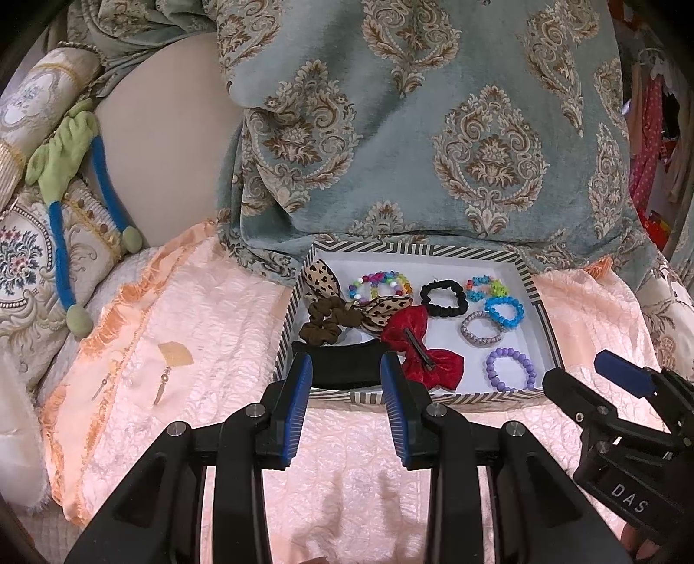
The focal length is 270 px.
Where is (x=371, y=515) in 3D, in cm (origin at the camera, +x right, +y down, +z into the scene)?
(2.1, 19.8, 17.3)

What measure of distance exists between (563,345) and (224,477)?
0.406 m

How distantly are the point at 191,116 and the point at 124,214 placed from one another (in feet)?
1.168

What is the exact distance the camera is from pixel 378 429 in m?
0.237

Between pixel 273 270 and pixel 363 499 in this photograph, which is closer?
pixel 363 499

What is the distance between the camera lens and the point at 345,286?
1.227 feet

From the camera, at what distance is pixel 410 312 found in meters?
0.302

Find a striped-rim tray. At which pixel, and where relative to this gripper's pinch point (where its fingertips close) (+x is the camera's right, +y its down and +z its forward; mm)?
[417, 250], offset (104, -94, 255)

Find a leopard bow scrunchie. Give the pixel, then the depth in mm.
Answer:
(330, 321), 296 mm

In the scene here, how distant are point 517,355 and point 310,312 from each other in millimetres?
258

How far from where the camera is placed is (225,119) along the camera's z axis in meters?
0.390

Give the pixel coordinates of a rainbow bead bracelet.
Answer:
[382,280]

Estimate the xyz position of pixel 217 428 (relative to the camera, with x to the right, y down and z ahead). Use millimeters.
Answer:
(-42, 45, 71)

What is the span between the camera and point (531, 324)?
0.303 meters

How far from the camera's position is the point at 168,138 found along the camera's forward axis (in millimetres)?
411

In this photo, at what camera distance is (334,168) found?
396mm

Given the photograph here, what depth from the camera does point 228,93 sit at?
0.951 ft

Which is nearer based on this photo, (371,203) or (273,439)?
(273,439)

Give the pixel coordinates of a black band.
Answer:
(347,369)

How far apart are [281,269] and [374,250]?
0.489 ft

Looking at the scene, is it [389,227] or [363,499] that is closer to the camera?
[363,499]
